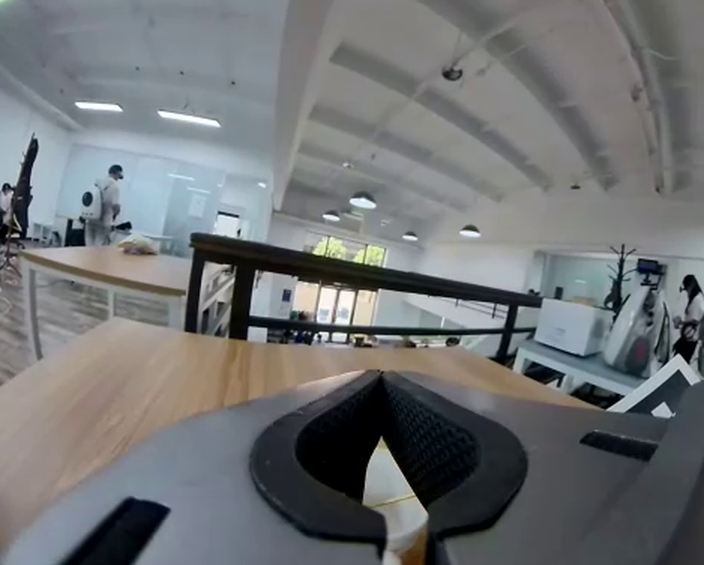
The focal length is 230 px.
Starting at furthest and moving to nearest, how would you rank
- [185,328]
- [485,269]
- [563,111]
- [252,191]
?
[485,269] → [252,191] → [563,111] → [185,328]

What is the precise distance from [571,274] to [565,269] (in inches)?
8.22

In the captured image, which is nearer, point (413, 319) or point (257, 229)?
point (257, 229)

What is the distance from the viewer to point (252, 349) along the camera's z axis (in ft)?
1.832

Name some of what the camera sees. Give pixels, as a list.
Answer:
- cup [388,478]

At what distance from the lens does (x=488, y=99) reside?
2.291 meters

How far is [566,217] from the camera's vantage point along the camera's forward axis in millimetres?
3619

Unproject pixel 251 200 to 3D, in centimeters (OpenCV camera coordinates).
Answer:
(-235.5, -184.9, 486.5)

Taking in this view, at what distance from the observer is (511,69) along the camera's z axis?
1489 mm

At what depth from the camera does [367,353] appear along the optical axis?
687 millimetres

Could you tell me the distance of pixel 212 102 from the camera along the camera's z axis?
3418 millimetres

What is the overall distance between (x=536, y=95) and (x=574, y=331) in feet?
9.410

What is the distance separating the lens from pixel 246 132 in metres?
4.038

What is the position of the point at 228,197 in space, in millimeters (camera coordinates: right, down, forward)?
(-2813, -1857, 4635)

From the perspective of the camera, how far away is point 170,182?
147.55 inches

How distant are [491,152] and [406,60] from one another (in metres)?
2.509

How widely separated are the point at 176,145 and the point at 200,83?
57.18 inches
